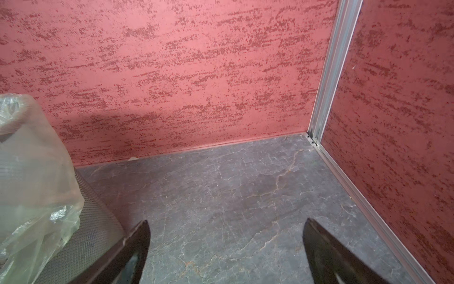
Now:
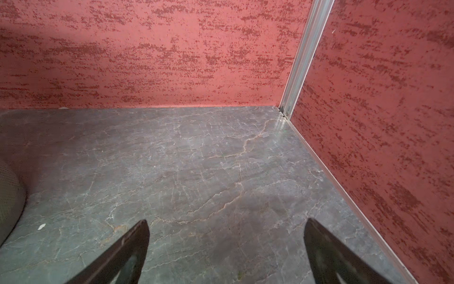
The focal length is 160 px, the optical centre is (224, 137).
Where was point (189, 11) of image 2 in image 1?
[218, 76]
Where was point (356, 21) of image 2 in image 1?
[374, 62]
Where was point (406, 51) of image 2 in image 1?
[427, 99]
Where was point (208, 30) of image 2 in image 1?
[235, 85]
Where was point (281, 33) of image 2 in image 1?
[301, 73]
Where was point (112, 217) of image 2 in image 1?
[183, 254]
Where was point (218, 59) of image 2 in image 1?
[246, 104]
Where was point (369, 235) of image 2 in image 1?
[407, 276]
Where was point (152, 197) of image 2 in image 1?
[208, 237]
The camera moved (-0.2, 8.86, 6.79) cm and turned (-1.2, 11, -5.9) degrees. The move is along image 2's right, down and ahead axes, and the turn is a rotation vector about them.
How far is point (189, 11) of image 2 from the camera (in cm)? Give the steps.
Same point in image 1: (218, 76)
Lens distortion: small, but non-square pixels can throw off triangulation
Estimated depth ~ 34.1 cm
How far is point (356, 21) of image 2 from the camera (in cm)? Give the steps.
Same point in image 1: (374, 62)
Lens distortion: small, but non-square pixels can throw off triangulation
Estimated depth ~ 30.9 cm
